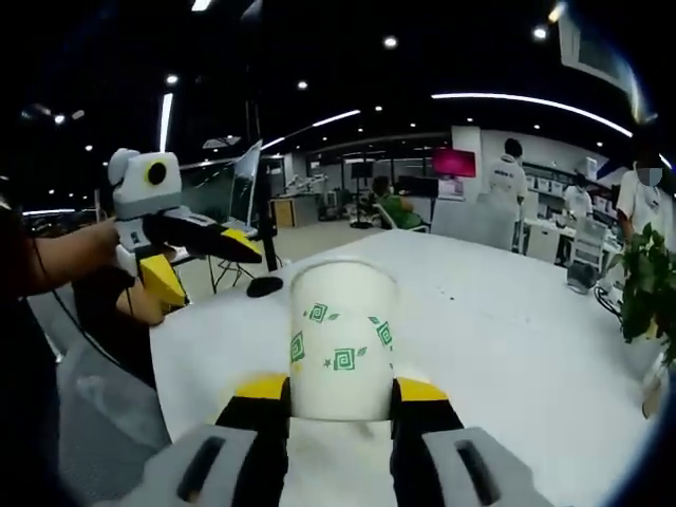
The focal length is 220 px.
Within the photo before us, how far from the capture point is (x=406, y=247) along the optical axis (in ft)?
2.92

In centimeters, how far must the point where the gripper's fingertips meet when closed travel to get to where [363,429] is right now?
16.4

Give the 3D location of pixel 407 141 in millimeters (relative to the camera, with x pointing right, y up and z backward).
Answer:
(1699, 3251, -4655)

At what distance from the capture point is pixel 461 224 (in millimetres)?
973

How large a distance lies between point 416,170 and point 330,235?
278.7 centimetres

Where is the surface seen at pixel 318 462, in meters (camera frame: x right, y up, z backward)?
(-0.022, -0.210, -0.177)

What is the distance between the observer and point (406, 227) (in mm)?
2077

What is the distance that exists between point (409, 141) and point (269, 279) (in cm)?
554.6

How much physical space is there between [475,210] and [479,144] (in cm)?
403.0

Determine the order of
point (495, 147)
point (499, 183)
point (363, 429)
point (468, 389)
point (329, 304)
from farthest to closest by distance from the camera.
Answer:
point (495, 147)
point (499, 183)
point (468, 389)
point (363, 429)
point (329, 304)

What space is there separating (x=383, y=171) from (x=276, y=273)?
520.6 cm

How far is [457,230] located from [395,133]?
196.52 inches

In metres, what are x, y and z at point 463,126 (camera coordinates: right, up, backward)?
(2.627, 3.078, -3.403)

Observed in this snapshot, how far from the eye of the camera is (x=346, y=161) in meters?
5.09

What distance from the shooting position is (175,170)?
16.9 centimetres

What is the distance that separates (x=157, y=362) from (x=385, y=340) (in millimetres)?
446

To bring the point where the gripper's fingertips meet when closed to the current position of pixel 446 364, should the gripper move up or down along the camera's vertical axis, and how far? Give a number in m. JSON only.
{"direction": "down", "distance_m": 0.094}

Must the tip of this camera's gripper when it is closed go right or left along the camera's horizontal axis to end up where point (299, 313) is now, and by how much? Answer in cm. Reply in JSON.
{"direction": "left", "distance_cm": 3.2}

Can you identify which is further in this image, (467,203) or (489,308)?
(467,203)

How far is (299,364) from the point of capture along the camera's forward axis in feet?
0.32

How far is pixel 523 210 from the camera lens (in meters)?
1.77

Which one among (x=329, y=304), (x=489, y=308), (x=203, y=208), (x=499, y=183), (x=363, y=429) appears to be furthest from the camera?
(x=203, y=208)

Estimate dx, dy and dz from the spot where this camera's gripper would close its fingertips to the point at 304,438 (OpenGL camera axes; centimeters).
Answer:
(-5.2, -14.3, -7.9)

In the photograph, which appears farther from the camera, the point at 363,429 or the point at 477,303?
the point at 477,303

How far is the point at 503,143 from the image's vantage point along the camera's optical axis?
3085 millimetres

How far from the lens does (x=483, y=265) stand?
67.1cm

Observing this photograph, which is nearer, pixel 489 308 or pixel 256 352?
pixel 256 352
